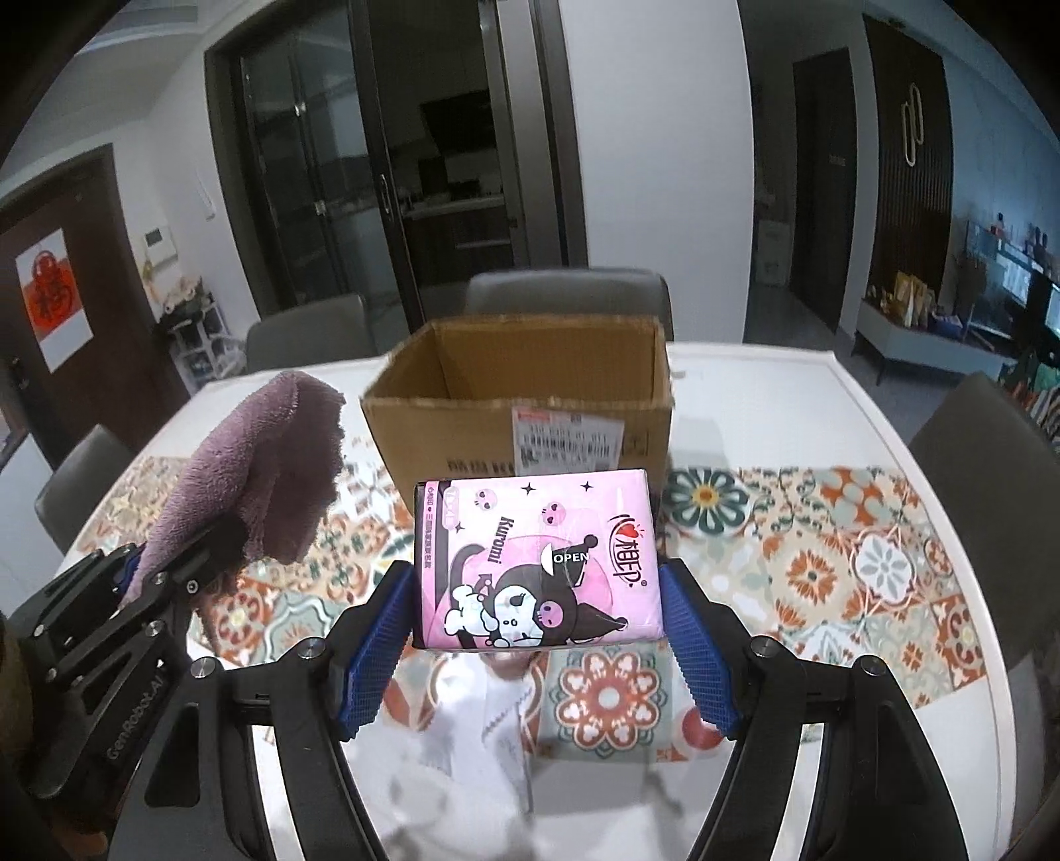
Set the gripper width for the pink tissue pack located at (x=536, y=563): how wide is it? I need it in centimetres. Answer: It measures about 7.0 cm.
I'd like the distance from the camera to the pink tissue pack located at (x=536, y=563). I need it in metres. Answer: About 0.112 m.
